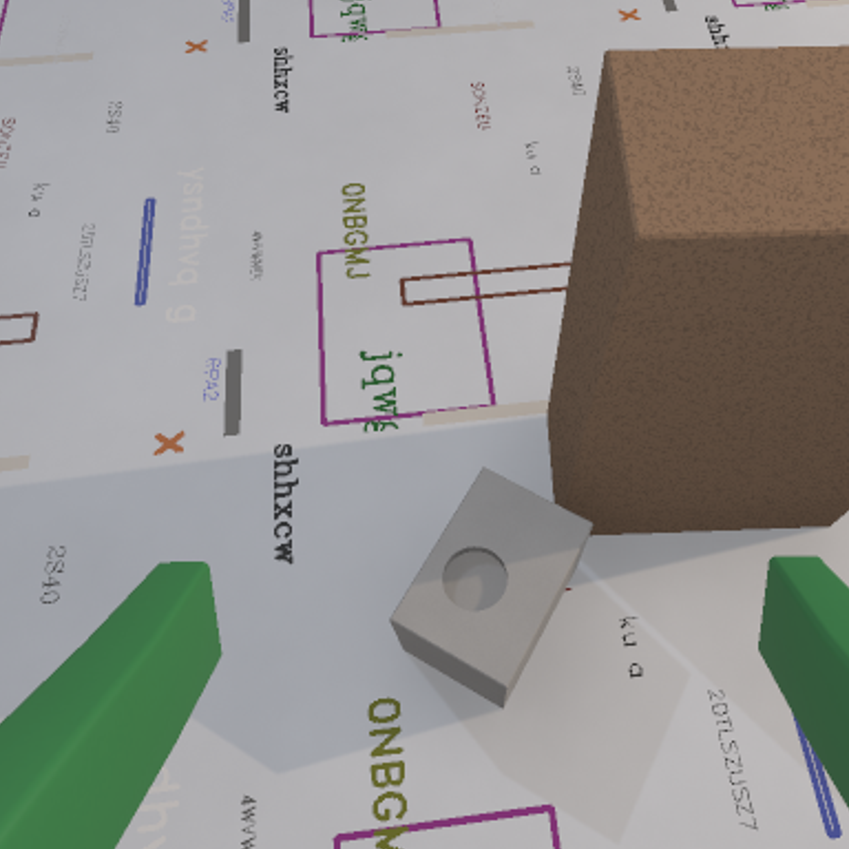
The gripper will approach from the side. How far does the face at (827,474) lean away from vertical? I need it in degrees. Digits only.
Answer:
0
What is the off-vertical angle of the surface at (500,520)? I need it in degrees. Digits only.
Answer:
90
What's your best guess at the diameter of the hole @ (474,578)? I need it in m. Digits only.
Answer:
0.022
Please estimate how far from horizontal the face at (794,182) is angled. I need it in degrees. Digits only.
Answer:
0
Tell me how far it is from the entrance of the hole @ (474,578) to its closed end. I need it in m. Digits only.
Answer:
0.005
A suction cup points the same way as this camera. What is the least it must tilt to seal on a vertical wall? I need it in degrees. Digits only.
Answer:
63
